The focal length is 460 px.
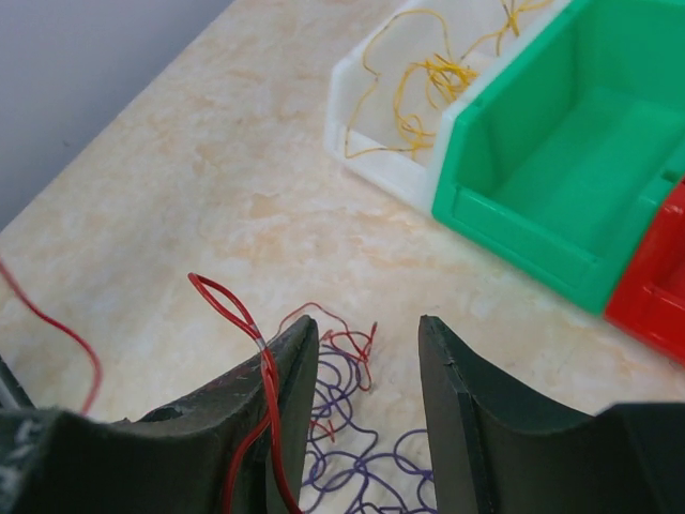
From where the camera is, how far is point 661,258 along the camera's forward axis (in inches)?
7.87

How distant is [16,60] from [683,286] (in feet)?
2.276

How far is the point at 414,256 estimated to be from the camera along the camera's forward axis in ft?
1.070

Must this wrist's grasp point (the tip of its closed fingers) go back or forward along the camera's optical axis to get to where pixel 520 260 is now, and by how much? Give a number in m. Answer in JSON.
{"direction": "forward", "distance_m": 0.108}

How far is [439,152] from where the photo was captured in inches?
11.16

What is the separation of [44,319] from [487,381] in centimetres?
47.9

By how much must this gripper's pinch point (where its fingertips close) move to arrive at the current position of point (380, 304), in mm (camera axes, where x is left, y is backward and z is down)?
(-18, -169, 11)

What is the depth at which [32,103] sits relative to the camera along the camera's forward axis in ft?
1.934

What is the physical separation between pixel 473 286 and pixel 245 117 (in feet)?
1.064

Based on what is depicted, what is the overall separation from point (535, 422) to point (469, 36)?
0.375 metres

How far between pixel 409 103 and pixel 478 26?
0.278 feet

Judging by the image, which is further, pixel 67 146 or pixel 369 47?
pixel 67 146

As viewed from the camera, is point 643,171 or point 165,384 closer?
point 643,171

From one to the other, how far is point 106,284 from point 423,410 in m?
0.327

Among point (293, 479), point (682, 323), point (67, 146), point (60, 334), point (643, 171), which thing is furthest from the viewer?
point (67, 146)

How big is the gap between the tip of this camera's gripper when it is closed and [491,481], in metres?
0.092

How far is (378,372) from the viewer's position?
0.292 metres

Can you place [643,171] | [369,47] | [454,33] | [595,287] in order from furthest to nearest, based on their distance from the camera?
[454,33] → [369,47] → [643,171] → [595,287]

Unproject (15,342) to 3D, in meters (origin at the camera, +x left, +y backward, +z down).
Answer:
(0.304, -0.455, 0.079)

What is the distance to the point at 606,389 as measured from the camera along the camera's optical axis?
23.4 centimetres

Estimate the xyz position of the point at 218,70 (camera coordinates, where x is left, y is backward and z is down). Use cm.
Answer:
(14.9, -57.7, -22.7)

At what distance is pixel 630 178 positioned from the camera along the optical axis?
0.942 feet

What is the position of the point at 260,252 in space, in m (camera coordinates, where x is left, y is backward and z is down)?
(0.066, -0.389, -0.004)

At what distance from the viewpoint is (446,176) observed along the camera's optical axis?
282mm

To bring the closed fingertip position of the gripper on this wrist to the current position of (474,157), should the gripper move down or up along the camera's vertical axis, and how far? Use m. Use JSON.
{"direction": "up", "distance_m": 0.083}

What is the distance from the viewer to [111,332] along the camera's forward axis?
0.410 metres
